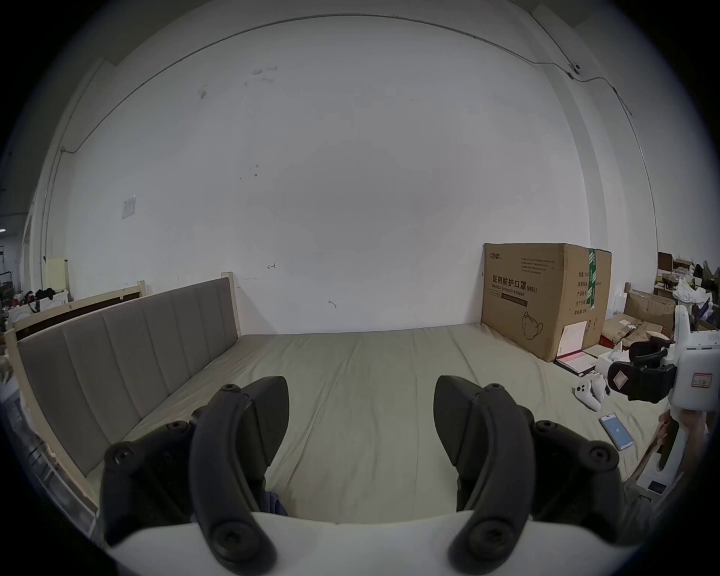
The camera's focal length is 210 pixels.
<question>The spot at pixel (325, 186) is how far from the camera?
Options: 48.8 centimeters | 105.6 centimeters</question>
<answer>105.6 centimeters</answer>
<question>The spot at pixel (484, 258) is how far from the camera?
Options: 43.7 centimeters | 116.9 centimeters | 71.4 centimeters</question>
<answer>116.9 centimeters</answer>
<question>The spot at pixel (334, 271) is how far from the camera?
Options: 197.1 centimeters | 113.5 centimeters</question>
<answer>113.5 centimeters</answer>
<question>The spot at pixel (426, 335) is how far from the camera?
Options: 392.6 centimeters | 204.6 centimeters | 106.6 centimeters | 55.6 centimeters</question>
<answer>106.6 centimeters</answer>
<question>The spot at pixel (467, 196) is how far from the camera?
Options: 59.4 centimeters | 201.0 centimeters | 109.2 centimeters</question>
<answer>109.2 centimeters</answer>
